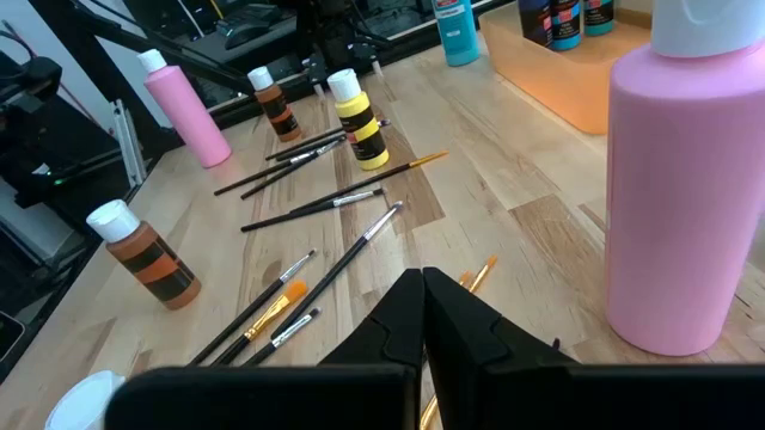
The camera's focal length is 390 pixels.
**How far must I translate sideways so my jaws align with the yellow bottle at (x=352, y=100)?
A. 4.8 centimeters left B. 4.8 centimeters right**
A

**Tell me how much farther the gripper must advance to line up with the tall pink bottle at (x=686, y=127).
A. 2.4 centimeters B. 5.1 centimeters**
A

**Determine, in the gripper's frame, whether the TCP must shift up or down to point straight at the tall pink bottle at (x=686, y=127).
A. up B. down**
A

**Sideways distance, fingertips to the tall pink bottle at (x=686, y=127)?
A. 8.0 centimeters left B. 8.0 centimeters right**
B

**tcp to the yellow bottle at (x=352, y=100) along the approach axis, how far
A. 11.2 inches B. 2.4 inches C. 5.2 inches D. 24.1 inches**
A

